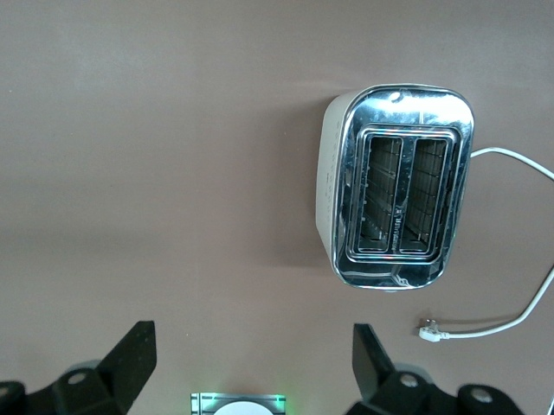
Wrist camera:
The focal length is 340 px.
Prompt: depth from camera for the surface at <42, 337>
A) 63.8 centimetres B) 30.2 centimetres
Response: A) 63.8 centimetres

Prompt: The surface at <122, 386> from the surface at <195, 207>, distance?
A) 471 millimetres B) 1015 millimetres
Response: A) 471 millimetres

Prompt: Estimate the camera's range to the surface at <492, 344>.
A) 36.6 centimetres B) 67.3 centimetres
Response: B) 67.3 centimetres

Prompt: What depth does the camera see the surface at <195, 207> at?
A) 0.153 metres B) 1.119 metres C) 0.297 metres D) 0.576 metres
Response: D) 0.576 metres

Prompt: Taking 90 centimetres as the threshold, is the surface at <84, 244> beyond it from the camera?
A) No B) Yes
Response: A) No

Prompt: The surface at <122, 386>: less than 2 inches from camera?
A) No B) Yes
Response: A) No

